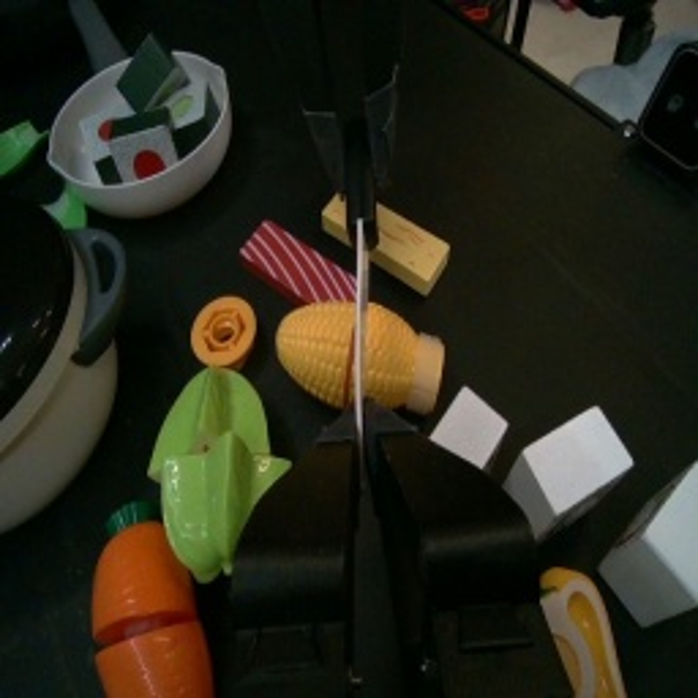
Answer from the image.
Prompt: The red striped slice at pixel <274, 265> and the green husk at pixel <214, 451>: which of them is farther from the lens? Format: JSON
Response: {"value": "red striped slice"}

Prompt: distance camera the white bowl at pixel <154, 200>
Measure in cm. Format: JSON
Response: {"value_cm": 25.9}

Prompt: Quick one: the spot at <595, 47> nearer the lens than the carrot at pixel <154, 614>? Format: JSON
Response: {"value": false}

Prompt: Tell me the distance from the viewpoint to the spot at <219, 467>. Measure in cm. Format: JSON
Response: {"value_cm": 15.1}

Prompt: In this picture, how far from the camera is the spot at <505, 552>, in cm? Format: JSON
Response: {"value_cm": 7.2}

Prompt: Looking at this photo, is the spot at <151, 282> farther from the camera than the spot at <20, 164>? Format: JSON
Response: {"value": false}

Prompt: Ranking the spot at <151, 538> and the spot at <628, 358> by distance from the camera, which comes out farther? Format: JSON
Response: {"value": "spot at <628, 358>"}

